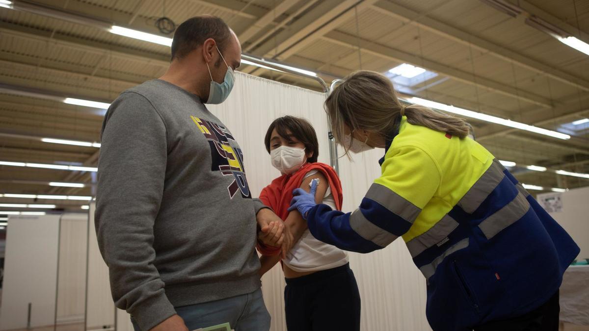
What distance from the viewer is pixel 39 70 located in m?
8.56

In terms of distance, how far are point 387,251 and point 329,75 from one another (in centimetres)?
425

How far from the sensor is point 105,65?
8617mm

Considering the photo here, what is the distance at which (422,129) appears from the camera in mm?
1411

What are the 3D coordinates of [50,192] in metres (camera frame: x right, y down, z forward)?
(-10.95, 1.24, 20.08)

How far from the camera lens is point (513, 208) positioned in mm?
1322

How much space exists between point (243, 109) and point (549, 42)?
8573 millimetres

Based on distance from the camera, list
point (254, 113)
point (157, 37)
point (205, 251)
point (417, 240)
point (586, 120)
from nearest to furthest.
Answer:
point (205, 251) < point (417, 240) < point (254, 113) < point (157, 37) < point (586, 120)

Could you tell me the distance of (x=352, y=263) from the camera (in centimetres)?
305

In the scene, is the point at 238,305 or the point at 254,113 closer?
the point at 238,305

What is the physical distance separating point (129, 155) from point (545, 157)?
2090 cm

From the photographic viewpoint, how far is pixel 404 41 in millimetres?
8328

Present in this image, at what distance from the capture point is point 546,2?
25.0 feet

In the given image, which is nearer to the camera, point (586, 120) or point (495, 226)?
point (495, 226)

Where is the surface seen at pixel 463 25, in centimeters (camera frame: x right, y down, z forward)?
(304, -252, 804)

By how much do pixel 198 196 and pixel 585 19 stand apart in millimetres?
9445

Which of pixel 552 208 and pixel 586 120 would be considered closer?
pixel 552 208

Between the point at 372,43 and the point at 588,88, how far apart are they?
22.2 ft

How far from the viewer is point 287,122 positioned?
2.14 metres

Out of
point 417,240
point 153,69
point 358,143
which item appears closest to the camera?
point 417,240

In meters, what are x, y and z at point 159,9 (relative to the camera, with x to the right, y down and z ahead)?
(-2.04, -2.35, 6.73)

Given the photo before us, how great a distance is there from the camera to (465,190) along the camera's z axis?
133cm

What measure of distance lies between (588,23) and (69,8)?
29.7ft
